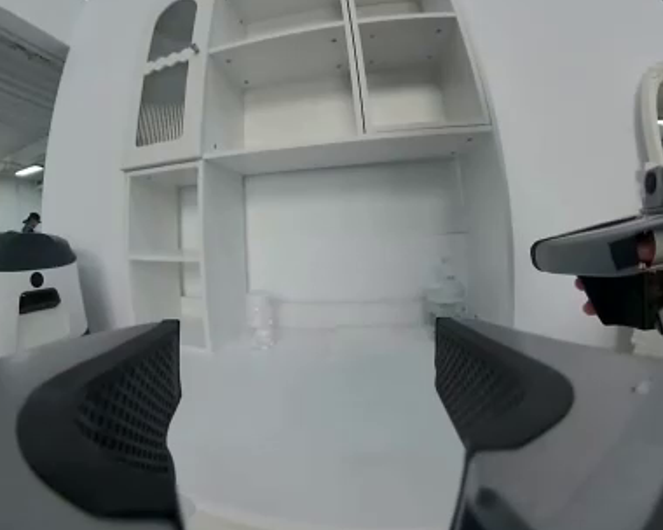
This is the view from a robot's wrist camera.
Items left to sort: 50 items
**Question:** What's the camera depth reading for the spot at (424,363), in m? Just the number.
**Answer:** 0.577

**Question:** Measure how far the spot at (424,363) and the shelving near (323,54) are from each other. [m] Just the number.
**Answer:** 0.837

**Question:** Is the spot at (503,51) nearer the camera than the spot at (363,86), or is it the reverse?
**Answer:** spot at (363,86)

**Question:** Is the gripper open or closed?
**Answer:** The gripper is open.

**Question:** Depth of the shelving near (323,54) from the viewer, in m? Just the number.
**Answer:** 0.587

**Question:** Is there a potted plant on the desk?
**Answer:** No, there isn't.

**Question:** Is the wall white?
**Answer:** Yes, the wall is white.

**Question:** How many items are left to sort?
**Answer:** 50 items

